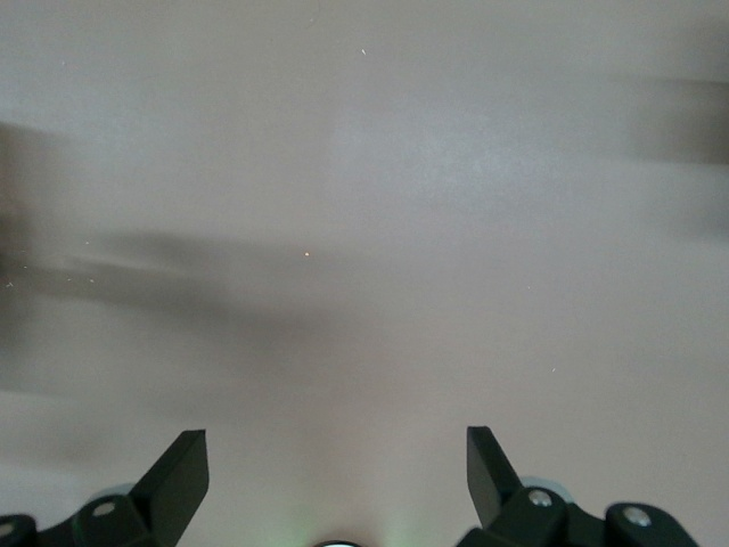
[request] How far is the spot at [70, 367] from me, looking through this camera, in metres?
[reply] 0.657 metres.
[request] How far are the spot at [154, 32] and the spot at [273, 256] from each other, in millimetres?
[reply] 326 millimetres.
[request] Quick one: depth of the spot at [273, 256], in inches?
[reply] 24.2 inches.
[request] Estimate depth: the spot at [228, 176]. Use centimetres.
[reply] 59.5 centimetres.
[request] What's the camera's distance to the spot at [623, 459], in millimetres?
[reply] 652 millimetres.
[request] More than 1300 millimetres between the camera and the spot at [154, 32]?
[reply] No.
